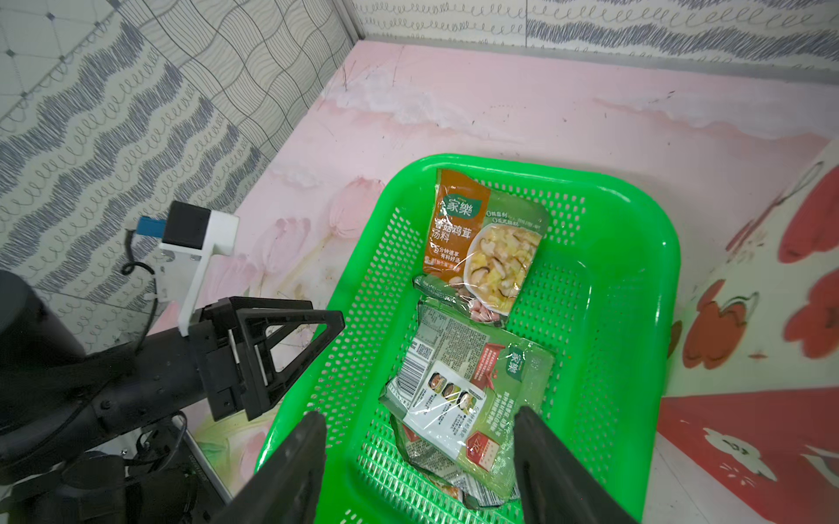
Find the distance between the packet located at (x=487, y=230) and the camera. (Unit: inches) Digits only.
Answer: 13.1
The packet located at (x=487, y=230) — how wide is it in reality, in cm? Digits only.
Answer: 11.8
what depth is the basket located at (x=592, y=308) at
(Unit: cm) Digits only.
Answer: 29.9
